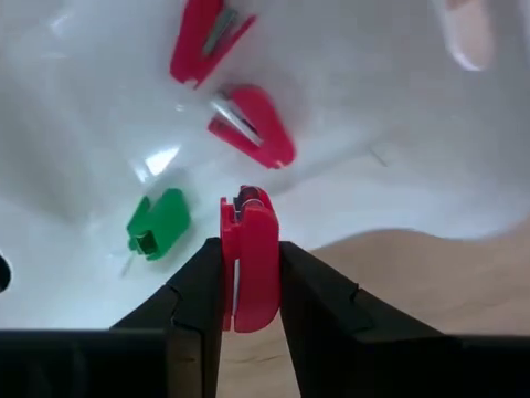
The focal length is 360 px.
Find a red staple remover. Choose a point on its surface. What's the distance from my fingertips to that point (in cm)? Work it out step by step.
Where the fingertips would meet: pixel (250, 264), depth ≈ 11.0 cm
Red staple remover: pixel (246, 263), depth ≈ 9.2 cm
Forward = object depth - fingertip depth = 9.2 - 11.0 = -1.8 cm
Right of the fingertips ≈ -0.3 cm
Down from the fingertips ≈ -0.3 cm
Total distance = √(forward² + right² + down²) = √((-1.8)² + (-0.3)² + (-0.3)²) = 1.8 cm
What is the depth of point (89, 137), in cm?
18.7
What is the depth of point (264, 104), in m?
0.16
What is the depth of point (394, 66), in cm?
15.9
